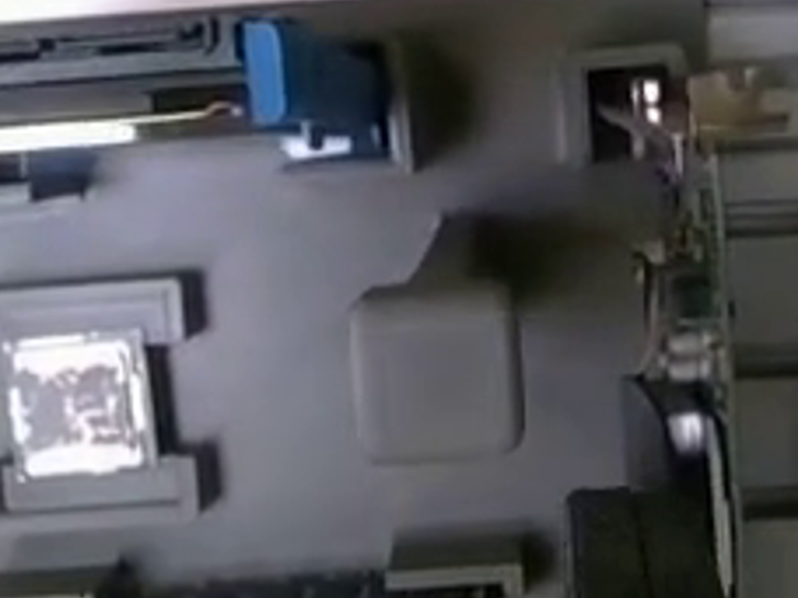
Side to side, the width of the processor chip @ (x=78, y=389) is about 3.6 cm.
Relative to the camera, the processor chip @ (x=78, y=389) sits at a depth of 36.2 cm.
